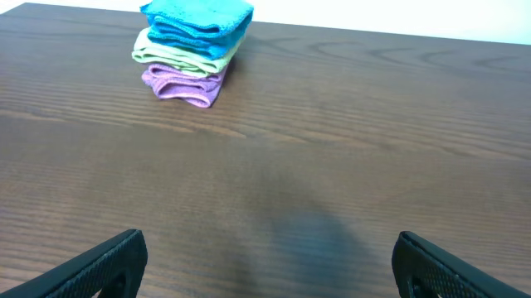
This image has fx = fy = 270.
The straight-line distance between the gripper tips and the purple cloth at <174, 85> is 30.1 centimeters.
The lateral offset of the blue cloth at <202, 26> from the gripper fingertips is 7.6 centimeters to the left.
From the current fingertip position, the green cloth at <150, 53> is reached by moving 14.5 centimeters to the left, 3.3 centimeters up and 27.9 centimeters forward.
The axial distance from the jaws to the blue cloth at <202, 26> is 27.2 centimeters.
